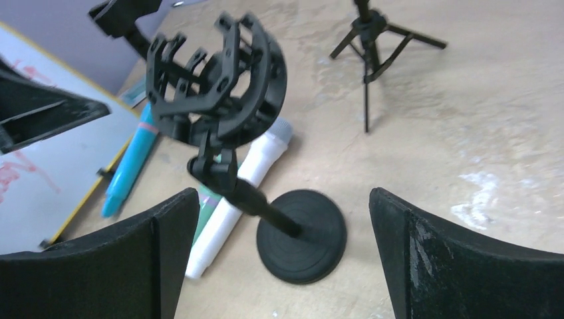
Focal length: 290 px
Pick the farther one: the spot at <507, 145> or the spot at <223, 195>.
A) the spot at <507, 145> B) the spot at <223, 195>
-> A
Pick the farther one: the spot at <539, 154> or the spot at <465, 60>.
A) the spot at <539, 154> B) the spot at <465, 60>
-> B
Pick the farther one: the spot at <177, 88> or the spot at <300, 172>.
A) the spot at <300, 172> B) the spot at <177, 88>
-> A
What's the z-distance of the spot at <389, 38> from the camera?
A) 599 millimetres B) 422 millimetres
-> B
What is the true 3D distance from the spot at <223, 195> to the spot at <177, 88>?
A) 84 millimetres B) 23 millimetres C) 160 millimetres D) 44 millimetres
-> A
